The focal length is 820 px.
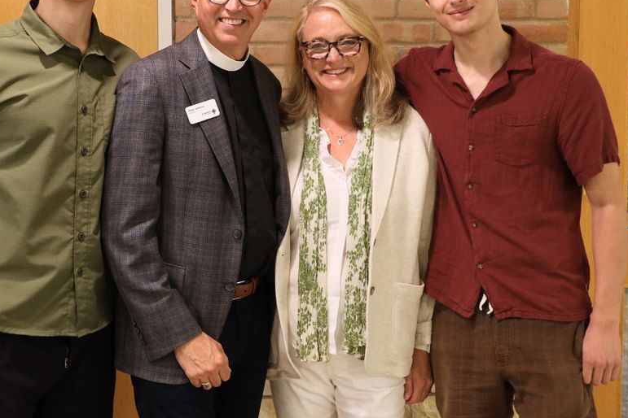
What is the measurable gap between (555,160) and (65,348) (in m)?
1.31

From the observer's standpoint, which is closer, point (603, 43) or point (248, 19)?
point (248, 19)

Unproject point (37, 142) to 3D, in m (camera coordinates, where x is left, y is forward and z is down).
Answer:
(0.64, 1.90, -0.15)

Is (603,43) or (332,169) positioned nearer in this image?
(332,169)

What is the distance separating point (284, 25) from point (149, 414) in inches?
57.7

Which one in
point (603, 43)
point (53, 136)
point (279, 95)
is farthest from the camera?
point (603, 43)

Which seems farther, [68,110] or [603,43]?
[603,43]

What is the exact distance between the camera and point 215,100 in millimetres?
1963

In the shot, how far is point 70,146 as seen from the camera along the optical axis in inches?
75.5

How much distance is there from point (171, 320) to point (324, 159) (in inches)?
22.5

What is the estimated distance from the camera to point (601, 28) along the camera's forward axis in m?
2.96

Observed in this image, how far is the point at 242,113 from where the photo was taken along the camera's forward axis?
2.06 meters

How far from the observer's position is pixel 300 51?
86.1 inches

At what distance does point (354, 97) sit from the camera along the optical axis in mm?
2195

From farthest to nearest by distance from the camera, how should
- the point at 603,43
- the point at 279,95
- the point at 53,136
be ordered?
the point at 603,43, the point at 279,95, the point at 53,136

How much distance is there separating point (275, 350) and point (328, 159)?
525mm

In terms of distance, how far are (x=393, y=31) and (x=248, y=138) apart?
1.07 m

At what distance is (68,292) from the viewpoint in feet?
6.39

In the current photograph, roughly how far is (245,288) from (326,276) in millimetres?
218

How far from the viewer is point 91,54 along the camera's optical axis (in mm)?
1987

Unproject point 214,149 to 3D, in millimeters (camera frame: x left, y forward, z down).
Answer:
(235, 1941, -142)

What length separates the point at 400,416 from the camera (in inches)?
87.7

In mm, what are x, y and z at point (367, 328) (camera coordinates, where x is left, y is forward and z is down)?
(-138, 2102, 308)
